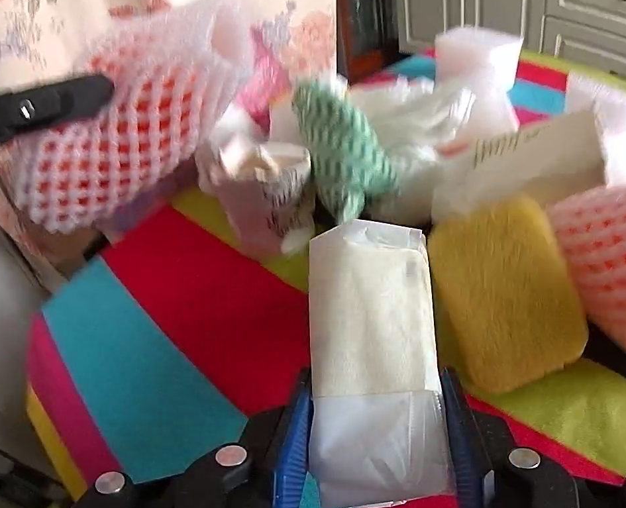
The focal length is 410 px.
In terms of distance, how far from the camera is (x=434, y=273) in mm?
153

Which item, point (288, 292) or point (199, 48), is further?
point (288, 292)

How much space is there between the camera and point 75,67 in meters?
0.143

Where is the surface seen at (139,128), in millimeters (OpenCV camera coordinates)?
(-67, -47, 140)

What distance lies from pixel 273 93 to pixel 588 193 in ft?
0.874

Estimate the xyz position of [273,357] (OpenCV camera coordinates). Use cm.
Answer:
(-2.0, 4.9, 18.9)

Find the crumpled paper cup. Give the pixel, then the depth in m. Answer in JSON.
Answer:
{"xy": [269, 201], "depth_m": 0.192}

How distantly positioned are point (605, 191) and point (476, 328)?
0.082 metres

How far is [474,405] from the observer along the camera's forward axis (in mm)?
150

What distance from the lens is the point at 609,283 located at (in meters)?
0.123

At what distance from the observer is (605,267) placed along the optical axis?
124 mm

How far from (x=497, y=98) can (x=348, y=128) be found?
119 mm

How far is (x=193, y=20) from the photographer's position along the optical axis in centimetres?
13.7

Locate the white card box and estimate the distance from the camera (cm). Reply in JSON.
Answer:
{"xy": [534, 161], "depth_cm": 15.7}

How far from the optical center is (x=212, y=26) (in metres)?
0.136

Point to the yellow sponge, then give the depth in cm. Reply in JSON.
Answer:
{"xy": [507, 294], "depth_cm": 13.7}

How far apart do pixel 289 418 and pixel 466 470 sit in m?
0.042

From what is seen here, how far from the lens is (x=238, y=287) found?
226 mm

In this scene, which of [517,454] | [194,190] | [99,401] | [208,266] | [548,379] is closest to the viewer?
[517,454]

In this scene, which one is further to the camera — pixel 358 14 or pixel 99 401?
pixel 358 14
